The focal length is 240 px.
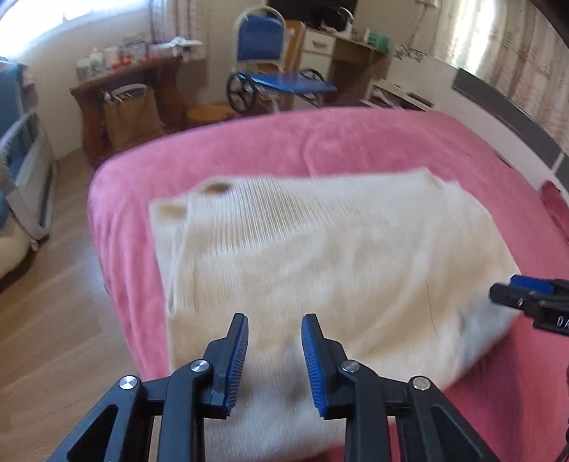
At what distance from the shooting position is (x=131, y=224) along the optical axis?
21.7 centimetres

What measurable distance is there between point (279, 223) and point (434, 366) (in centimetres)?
16.1

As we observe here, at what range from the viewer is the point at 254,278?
0.509ft

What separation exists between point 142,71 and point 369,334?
1216 millimetres

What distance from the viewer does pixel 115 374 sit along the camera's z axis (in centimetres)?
51.9

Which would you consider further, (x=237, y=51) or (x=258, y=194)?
(x=237, y=51)

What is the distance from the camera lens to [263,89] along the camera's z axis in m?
0.846

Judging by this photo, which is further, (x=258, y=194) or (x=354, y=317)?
(x=258, y=194)

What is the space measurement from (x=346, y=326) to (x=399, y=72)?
198.3cm

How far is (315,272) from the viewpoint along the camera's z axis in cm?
16.2

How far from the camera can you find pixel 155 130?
93.4cm

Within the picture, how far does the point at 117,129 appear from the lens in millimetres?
792

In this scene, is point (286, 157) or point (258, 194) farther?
point (286, 157)

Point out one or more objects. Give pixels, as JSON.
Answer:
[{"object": "pink bedspread", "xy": [357, 148]}]

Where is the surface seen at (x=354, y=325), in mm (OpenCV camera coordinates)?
(45, 59, 138)

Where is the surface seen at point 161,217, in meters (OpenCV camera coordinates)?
(-0.109, -0.014, 0.194)

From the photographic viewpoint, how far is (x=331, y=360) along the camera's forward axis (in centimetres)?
7.7

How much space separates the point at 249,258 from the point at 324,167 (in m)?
0.206
